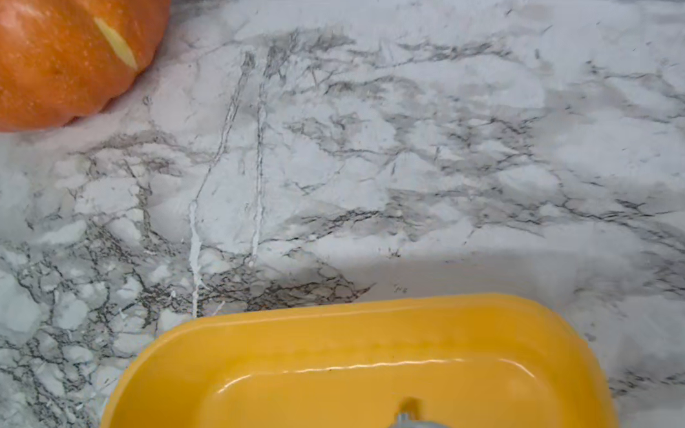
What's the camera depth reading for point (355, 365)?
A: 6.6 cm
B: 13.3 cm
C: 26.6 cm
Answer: C: 26.6 cm
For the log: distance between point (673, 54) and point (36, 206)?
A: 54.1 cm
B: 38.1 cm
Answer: A: 54.1 cm
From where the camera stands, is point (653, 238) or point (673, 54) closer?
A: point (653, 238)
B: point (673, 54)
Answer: A: point (653, 238)
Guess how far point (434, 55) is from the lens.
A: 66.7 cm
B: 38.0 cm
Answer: B: 38.0 cm
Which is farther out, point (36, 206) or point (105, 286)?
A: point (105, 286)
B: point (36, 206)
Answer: B: point (36, 206)
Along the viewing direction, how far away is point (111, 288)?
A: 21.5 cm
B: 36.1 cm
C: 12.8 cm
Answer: B: 36.1 cm
